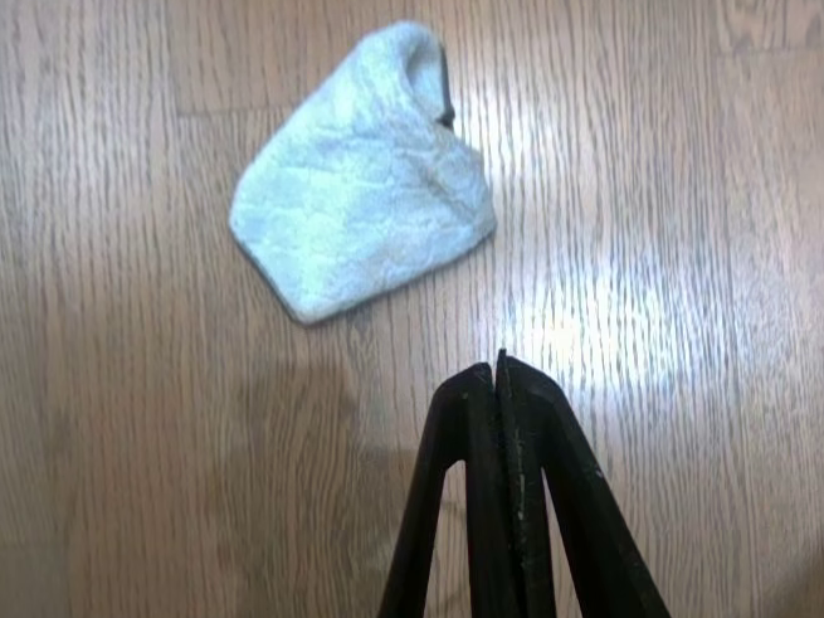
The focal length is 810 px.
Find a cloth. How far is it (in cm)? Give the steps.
Pixel: (359, 205)
Edges: (232, 230), (451, 129)
Apparent size = √((451 − 232)² + (230 − 129)²) = 241 px
Actual size ≈ 16.4 cm
Depth = focal length × actual size / apparent size = 810 × 16.4 / 241 = 55.1 cm
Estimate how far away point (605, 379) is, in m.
0.571
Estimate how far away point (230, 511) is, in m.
0.588
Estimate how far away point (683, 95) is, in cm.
55.7
